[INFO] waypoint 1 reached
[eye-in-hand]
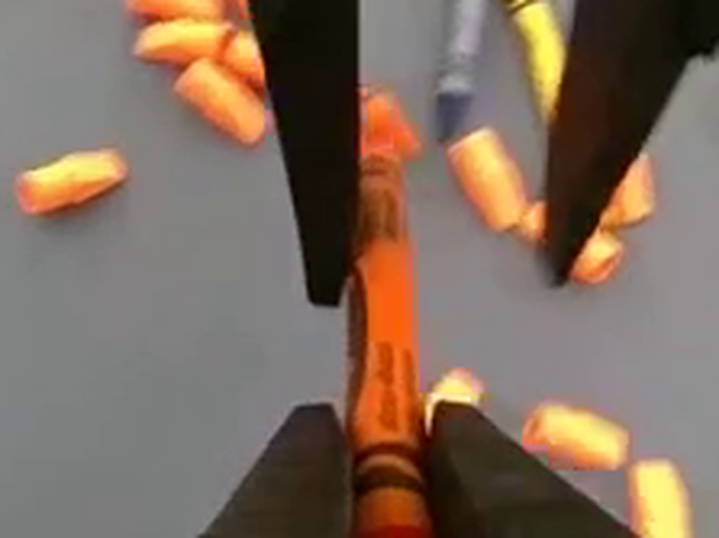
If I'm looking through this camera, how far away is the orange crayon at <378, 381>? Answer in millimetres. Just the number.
109
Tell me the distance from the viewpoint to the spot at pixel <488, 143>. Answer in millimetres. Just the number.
273
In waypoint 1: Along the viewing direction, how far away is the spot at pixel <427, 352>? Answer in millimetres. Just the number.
256
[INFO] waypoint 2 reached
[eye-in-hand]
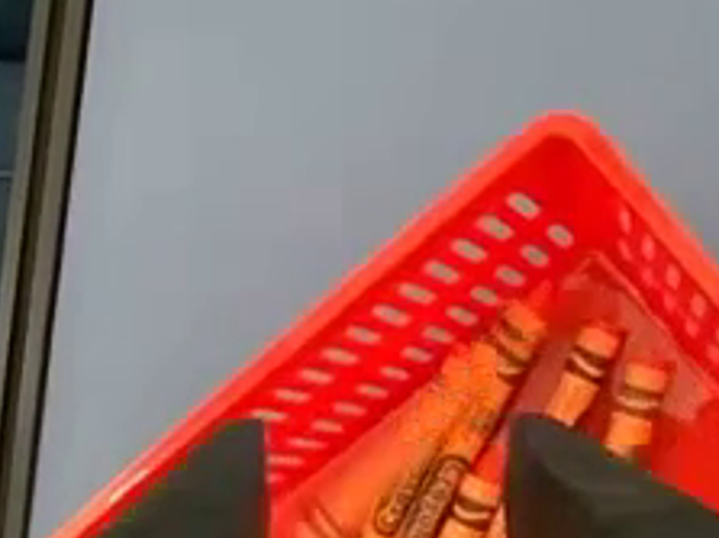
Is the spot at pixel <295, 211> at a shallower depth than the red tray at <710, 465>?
No
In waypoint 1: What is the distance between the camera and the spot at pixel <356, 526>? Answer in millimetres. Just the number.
92
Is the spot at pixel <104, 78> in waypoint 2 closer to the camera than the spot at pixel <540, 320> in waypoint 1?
No
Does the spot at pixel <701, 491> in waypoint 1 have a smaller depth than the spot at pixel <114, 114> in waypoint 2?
Yes
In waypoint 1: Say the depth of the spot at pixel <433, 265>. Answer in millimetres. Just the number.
266
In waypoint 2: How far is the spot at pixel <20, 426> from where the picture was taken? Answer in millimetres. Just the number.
304
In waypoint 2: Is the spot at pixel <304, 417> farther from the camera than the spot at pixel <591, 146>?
Yes
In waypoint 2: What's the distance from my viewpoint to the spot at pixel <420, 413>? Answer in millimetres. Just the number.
250
